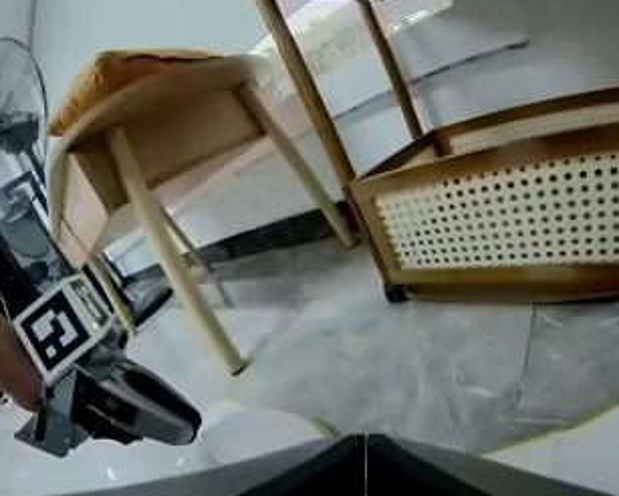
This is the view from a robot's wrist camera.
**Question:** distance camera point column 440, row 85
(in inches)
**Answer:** approx. 19.8 inches

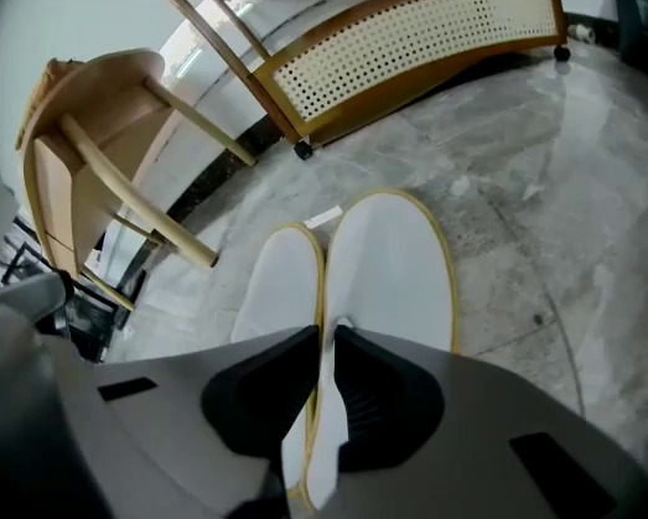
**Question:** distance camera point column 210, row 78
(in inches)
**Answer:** approx. 14.5 inches

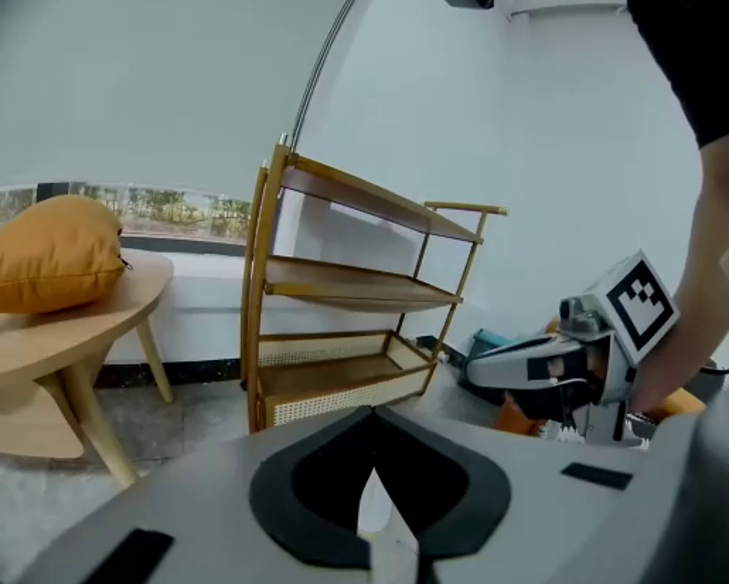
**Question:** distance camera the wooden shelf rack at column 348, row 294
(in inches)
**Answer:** approx. 17.3 inches

